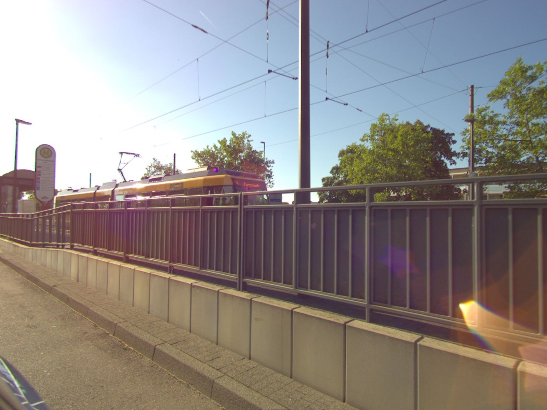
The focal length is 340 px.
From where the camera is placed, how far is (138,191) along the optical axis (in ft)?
64.2

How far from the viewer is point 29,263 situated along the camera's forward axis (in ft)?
29.5

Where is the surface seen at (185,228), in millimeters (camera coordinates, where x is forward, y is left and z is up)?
(4150, 1065, -274)

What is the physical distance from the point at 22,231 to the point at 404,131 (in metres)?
25.4

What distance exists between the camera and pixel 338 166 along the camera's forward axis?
39119 millimetres

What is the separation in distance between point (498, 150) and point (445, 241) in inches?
1100

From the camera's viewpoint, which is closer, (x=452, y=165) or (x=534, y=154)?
(x=534, y=154)

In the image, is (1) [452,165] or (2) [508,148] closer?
(2) [508,148]

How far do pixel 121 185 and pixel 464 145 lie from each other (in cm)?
2346

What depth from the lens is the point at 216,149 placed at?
47208 mm

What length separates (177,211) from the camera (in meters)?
4.28

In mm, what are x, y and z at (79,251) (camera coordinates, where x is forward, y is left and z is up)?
(6937, 3895, -908)

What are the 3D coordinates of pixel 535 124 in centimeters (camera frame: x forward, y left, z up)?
(2319, -1810, 544)

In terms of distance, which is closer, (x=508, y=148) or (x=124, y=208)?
(x=124, y=208)

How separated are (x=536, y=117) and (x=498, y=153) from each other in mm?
3904

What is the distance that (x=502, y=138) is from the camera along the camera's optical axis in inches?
911

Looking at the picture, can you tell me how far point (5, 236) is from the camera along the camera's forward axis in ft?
42.1

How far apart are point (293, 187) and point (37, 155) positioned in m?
10.8

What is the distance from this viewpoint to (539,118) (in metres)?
24.2

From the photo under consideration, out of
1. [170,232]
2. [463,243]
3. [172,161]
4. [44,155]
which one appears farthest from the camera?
[172,161]

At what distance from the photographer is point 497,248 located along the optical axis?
185 cm

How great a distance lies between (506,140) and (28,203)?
2821 cm

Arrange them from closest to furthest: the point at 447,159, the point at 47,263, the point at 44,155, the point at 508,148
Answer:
1. the point at 47,263
2. the point at 44,155
3. the point at 508,148
4. the point at 447,159
